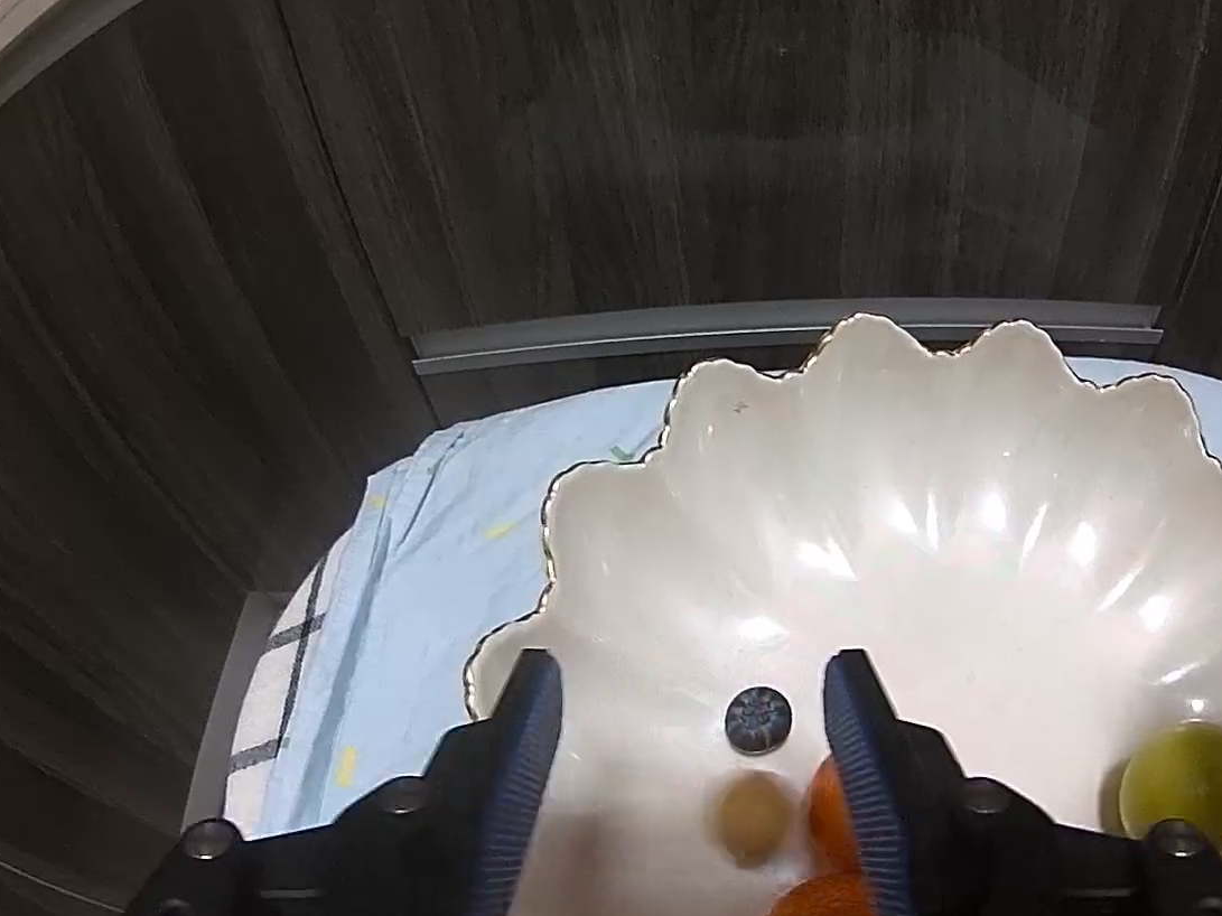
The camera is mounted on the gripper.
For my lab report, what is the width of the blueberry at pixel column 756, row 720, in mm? 21mm
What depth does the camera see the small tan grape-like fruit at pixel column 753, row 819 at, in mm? 194mm
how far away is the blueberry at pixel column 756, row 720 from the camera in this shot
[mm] 205mm
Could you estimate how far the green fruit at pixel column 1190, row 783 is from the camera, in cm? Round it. 15cm
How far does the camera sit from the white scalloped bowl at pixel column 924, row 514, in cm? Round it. 25cm
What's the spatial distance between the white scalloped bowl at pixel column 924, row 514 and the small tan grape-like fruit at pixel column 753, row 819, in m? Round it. 0.13m
